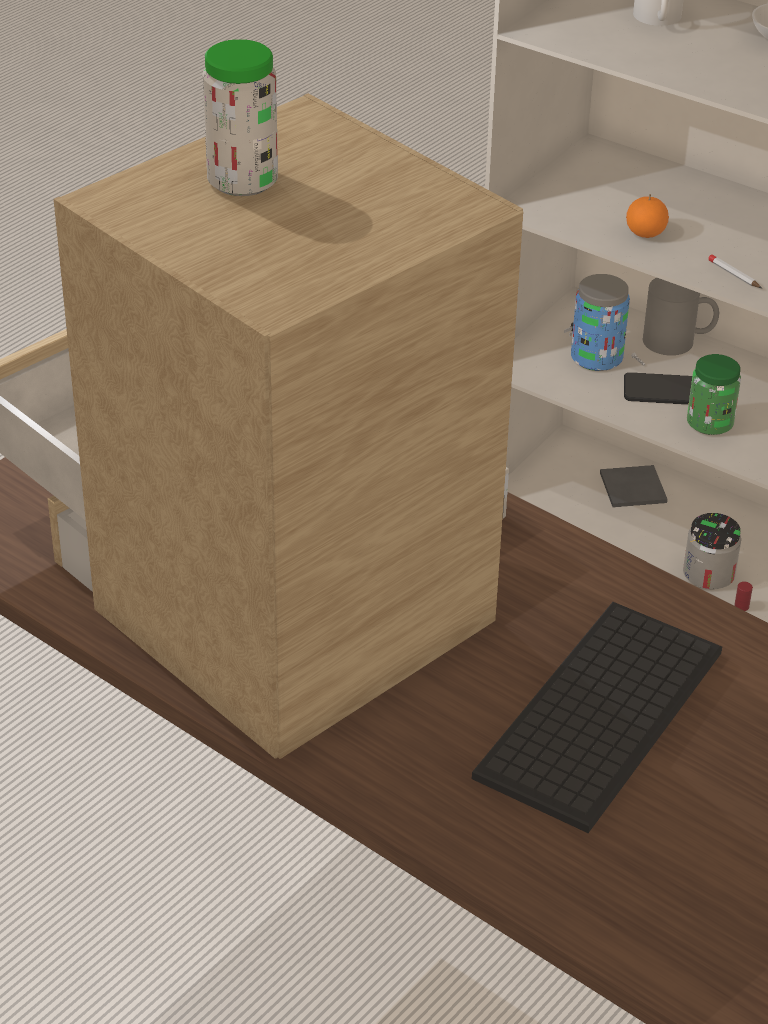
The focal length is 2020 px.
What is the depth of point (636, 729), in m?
2.034
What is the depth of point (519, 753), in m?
2.005
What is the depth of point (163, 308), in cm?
180.1
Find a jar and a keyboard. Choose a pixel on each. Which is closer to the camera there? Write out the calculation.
Jar: at (240, 117), depth: about 181.6 cm
Keyboard: at (597, 716), depth: about 204.7 cm
Depths: 181.6 < 204.7
Closer: jar
